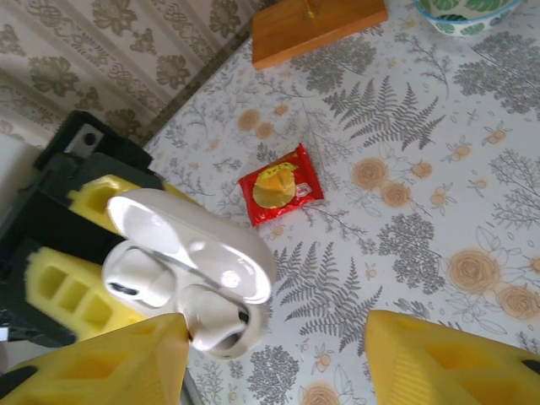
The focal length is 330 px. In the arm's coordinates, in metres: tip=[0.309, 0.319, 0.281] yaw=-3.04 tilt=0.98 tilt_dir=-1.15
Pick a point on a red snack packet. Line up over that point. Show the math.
Red snack packet: at (280, 187)
Spot straight below the gripper: (396, 354)
Error right in the image ≈ -0.103 m
Error up in the image ≈ 0.195 m
Image right, in the arm's axes = (cos(yaw), sin(yaw)) = (cos(-3.04), sin(-3.04)) = (-0.995, -0.101)
Image up, in the arm's axes = (-sin(yaw), cos(yaw)) = (0.101, -0.995)
Move = error right * image right + error up * image up = -0.103 * (-0.995, -0.101) + 0.195 * (0.101, -0.995) = (0.122, -0.184) m
New position = tip + move = (0.309, 0.319) + (0.122, -0.184) = (0.431, 0.135) m
Distance to move = sqrt(0.122^2 + (-0.184)^2) = 0.221 m
Already lined up (within 0.02 m)? 0.221 >= 0.02, so no
